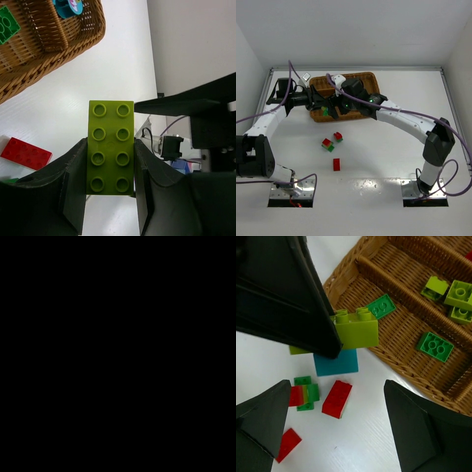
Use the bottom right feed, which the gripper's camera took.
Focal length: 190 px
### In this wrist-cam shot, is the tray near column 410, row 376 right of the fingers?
yes

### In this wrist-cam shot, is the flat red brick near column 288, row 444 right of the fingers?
no

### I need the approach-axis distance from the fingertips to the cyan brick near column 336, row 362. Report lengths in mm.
8 millimeters

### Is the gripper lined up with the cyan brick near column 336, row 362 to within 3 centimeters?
yes

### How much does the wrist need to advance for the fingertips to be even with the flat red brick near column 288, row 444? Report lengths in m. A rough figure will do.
0.03 meters

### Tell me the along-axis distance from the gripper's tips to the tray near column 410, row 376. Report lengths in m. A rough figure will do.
0.08 meters

